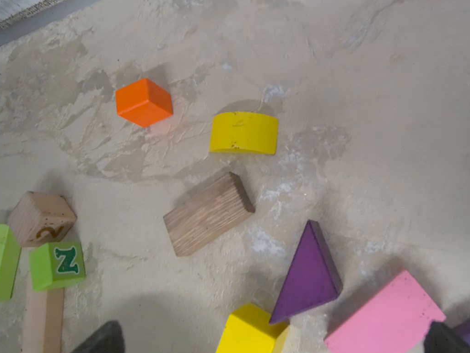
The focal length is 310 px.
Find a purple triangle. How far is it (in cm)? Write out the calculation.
Position in the image: (309, 273)
Endpoints: (288, 270), (341, 290)
Apparent size = √((341 - 288)² + (290 - 270)²) = 57 px
Physical size ≈ 3.0 cm
Distance from the camera = focal length × physical size / apparent size = 310 × 3.0 / 57 = 16.3 cm
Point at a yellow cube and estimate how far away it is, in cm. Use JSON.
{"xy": [251, 346], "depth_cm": 17.3}
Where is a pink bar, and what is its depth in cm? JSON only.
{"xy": [382, 328], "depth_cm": 16.8}
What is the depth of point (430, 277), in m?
0.179
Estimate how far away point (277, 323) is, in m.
0.173
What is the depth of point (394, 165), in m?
0.196
